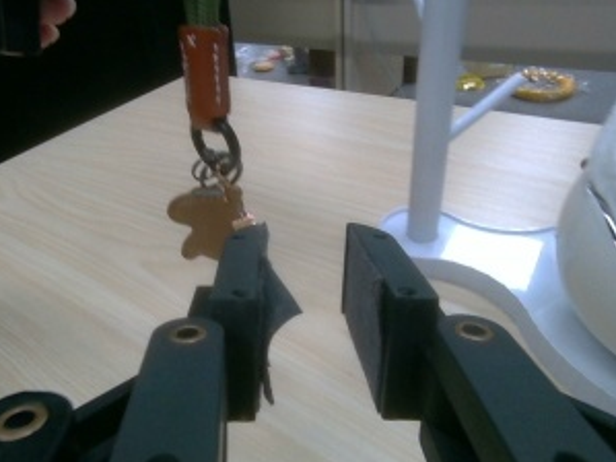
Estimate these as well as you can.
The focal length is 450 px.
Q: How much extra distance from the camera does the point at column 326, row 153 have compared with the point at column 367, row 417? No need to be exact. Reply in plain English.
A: Looks like 21 cm.
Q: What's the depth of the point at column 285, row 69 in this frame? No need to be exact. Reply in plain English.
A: The depth is 236 cm.
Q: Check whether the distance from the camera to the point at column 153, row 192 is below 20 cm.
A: No
